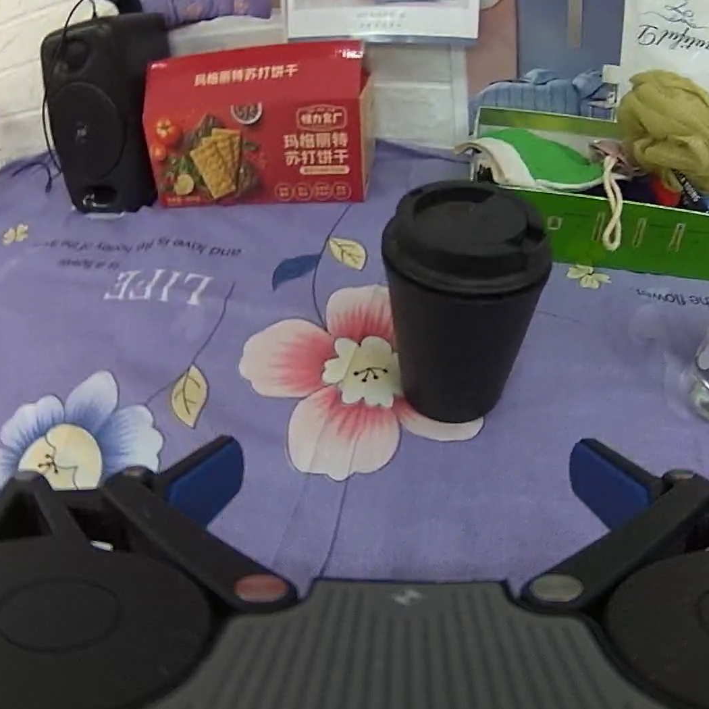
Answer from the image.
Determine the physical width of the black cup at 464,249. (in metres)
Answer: 0.077 m.
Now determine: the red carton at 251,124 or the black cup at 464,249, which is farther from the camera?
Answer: The red carton.
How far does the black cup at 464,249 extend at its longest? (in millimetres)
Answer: 133 mm.
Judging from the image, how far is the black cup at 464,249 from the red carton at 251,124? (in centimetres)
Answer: 32.8 cm.
